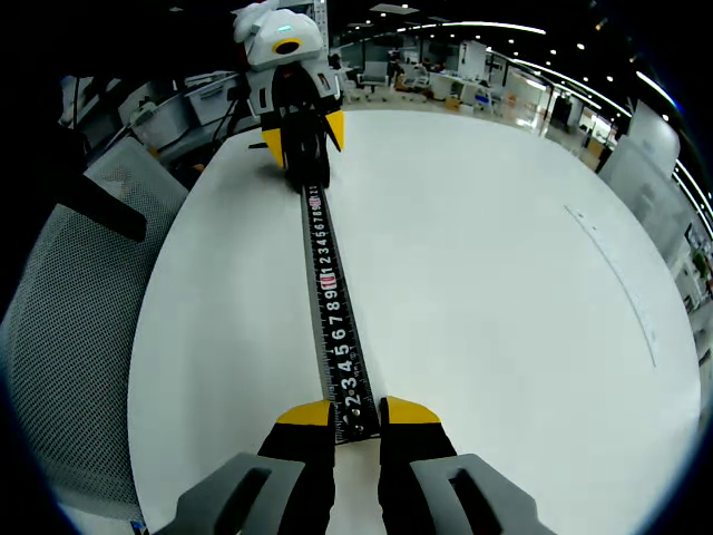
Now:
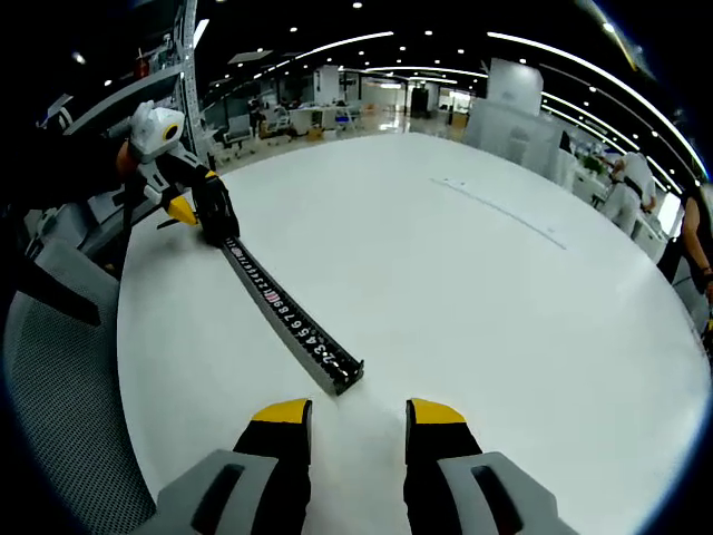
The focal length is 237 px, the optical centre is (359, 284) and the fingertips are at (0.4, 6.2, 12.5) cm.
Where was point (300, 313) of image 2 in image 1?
[348, 319]
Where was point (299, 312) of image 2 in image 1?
[348, 317]
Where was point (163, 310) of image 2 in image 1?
[215, 244]
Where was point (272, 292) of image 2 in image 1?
[331, 274]
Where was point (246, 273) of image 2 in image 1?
[311, 236]
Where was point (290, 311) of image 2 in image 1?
[339, 312]
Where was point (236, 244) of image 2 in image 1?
[319, 194]
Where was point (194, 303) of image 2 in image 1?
[247, 250]
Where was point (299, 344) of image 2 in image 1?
[324, 349]
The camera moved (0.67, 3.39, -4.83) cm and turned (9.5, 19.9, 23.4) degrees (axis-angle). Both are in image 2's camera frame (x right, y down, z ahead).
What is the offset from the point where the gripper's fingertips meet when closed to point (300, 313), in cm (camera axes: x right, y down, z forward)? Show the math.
Match in image 1: (348, 319)
Lens distortion: small
Without the rotation = (348, 319) rotated by (-9.5, -19.9, -23.4) degrees = (286, 383)
Parallax in y = 383 − 313 = 70 px
Pixels from centre = 383 − 284 = 99 px
Depth = (focal length × move down − pixels from centre × move ahead) ÷ parallax = (237 × 3.39 − 99 × (-4.83)) ÷ 70 = (803.43 − (-478.17)) ÷ 70 = 1281.6 ÷ 70 = 18.3 cm
Right of the camera ≈ -4.7 cm
Down from the camera ≈ 2.3 cm
Offset = (right, down, depth) − fingertips = (-4.7, 2.3, 18.3) − (0.4, 6.2, 12.5) = (-5.1, -3.9, 5.8) cm
Would closing now pinch that exact spot? no
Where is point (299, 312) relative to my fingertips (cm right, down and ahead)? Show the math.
Match in image 1: (348, 317)
Lens distortion: small
Without the rotation = (348, 317) rotated by (-9.5, -19.9, -23.4) degrees = (286, 381)
Parallax in y = 381 − 312 = 69 px
Pixels from centre = 381 − 284 = 97 px
Depth = (focal length × move down − pixels from centre × move ahead) ÷ parallax = (237 × 3.39 − 97 × (-4.83)) ÷ 69 = (803.43 − (-468.51)) ÷ 69 = 1271.94 ÷ 69 = 18.4 cm
Right of the camera ≈ -4.8 cm
Down from the camera ≈ 2.3 cm
Offset = (right, down, depth) − fingertips = (-4.8, 2.3, 18.4) − (0.4, 6.2, 12.5) = (-5.2, -3.9, 5.9) cm
Would closing now pinch that exact spot? no
